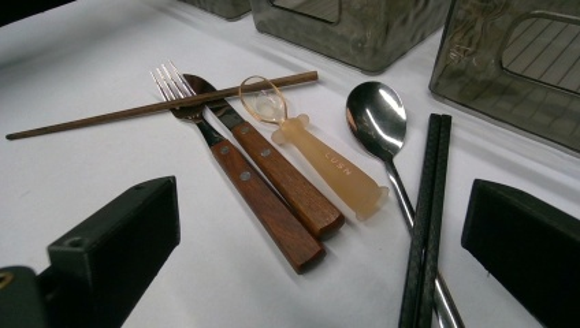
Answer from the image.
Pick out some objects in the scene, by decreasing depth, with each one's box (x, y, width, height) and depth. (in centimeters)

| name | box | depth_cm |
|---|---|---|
| beige baby spoon | [239, 77, 149, 143] | 22.5 |
| gray transparent plastic bin | [250, 0, 200, 74] | 20.3 |
| gray transparent plastic bin | [430, 0, 150, 156] | 20.0 |
| metal spoon | [346, 82, 118, 246] | 17.9 |
| black chopstick | [399, 113, 52, 215] | 11.7 |

